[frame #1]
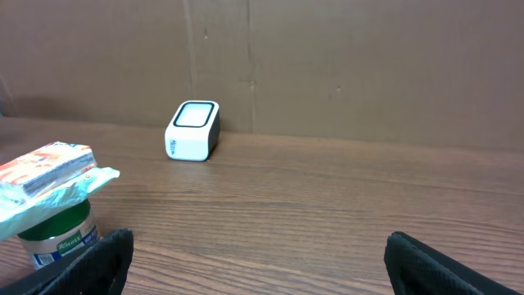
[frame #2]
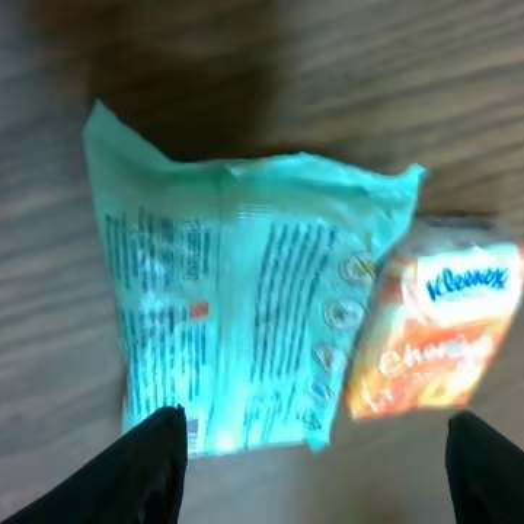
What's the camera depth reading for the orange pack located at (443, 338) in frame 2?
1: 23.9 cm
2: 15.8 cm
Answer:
2
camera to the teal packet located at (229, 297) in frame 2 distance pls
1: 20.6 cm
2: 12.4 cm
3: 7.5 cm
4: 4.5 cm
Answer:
2
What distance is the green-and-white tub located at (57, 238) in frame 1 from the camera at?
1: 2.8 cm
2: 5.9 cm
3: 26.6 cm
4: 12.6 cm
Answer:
3
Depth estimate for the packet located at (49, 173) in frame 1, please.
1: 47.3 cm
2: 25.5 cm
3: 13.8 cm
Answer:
2
